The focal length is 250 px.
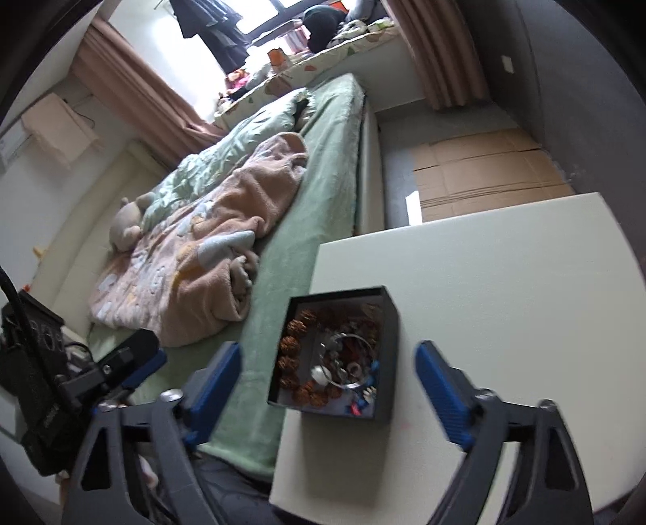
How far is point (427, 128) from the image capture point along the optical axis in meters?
1.194

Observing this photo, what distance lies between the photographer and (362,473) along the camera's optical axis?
179 mm

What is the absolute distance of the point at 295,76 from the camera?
1235mm

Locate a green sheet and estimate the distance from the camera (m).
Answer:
(323, 194), 0.474 m

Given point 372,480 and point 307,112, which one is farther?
point 307,112

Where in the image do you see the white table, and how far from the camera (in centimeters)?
(505,291), 20.5 centimeters

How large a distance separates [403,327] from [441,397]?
0.169 metres

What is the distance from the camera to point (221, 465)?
240 mm

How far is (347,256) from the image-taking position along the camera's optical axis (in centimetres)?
33.8

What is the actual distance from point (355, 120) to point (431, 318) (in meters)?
0.853

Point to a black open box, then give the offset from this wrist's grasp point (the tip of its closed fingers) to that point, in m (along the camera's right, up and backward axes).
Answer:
[386,323], offset (0.049, -0.002, -0.074)

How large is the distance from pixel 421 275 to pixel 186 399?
255mm

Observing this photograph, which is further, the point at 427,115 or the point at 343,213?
the point at 427,115

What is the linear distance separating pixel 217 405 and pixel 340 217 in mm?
442

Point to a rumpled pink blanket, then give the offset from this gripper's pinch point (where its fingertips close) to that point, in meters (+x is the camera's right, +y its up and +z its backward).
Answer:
(210,242), offset (-0.200, 0.096, -0.262)

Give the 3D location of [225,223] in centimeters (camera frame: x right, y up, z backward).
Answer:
(-19.7, 10.6, -44.7)

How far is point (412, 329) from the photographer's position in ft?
0.790

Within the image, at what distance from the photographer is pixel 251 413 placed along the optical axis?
0.278 meters

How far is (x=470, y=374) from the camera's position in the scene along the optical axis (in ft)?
0.611

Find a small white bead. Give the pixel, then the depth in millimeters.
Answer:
[319,374], 223 millimeters

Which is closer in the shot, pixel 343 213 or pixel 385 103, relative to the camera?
pixel 343 213

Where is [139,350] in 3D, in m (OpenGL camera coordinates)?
(-0.108, -0.042, -0.110)

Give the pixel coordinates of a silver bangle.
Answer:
[347, 360]
